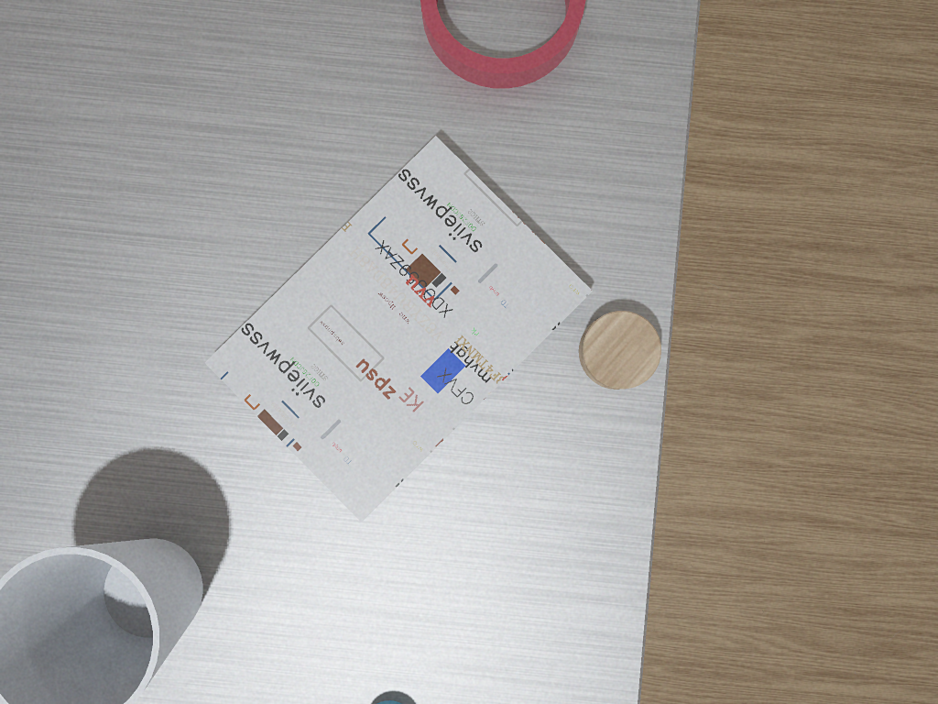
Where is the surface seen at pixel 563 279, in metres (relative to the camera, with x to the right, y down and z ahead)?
(0.053, -0.041, 0.500)

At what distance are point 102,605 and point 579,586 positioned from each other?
0.879 feet

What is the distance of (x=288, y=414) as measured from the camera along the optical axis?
49.6cm

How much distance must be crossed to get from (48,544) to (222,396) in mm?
129

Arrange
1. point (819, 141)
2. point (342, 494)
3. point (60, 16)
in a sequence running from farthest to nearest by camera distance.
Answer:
point (819, 141) > point (60, 16) > point (342, 494)

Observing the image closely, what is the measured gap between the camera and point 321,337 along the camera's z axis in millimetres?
498

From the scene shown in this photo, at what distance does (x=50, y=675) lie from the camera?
0.43 m

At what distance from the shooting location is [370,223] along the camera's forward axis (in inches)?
19.75

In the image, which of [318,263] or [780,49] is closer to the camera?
[318,263]

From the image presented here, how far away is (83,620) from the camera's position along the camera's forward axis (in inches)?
18.90

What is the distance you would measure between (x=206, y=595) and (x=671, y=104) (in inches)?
15.36

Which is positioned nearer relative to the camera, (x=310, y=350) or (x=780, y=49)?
(x=310, y=350)

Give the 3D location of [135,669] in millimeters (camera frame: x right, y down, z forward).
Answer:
(-170, 162, 457)

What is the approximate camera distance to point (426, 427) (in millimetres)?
495

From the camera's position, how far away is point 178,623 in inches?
17.39

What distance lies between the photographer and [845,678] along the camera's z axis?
1150 millimetres

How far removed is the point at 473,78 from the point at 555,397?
0.19 metres
